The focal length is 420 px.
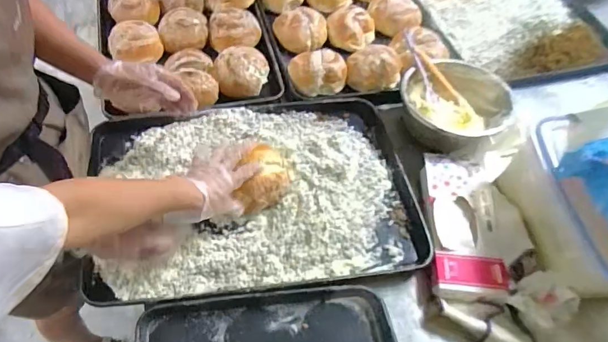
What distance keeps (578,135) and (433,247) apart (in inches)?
11.63

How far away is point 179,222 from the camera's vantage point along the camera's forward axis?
2.020 feet

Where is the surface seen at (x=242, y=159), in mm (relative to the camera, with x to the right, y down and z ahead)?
(-109, -19, 721)

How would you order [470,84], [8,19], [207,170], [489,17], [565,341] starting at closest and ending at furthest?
[8,19] < [207,170] < [565,341] < [470,84] < [489,17]

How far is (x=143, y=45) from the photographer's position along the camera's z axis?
93.0cm

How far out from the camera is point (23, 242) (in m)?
0.303

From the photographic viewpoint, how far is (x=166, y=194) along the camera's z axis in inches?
21.47

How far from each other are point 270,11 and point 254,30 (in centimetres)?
14.2

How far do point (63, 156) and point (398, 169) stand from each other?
1.973ft

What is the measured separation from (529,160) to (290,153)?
0.404 meters

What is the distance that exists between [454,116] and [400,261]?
331 millimetres

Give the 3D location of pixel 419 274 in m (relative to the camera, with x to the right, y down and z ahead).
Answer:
(0.189, 0.177, 0.746)

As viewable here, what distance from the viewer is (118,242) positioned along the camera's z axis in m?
0.570

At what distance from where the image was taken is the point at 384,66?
3.096 ft

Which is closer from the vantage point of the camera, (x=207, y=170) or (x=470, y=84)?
(x=207, y=170)

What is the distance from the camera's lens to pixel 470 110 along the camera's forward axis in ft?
3.095

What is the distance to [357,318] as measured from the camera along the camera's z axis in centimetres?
68.8

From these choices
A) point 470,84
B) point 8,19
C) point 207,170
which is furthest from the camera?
point 470,84

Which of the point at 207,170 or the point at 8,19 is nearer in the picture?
the point at 8,19

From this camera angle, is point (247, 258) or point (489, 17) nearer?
point (247, 258)

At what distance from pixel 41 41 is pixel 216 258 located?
1.464 feet

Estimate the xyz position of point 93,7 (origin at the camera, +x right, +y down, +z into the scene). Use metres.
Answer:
(-1.102, -0.855, 2.114)

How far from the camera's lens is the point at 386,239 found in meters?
0.774
